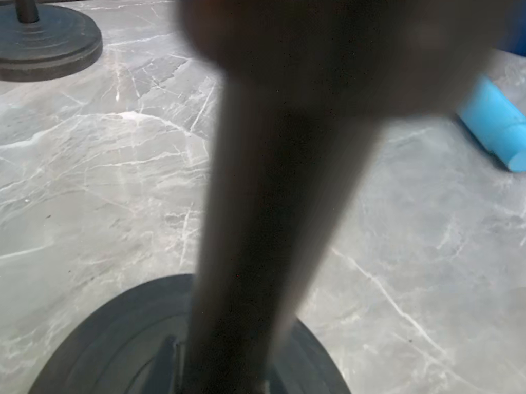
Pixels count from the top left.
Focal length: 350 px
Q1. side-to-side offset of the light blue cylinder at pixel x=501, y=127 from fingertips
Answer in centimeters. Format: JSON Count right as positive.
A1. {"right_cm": 21.0}

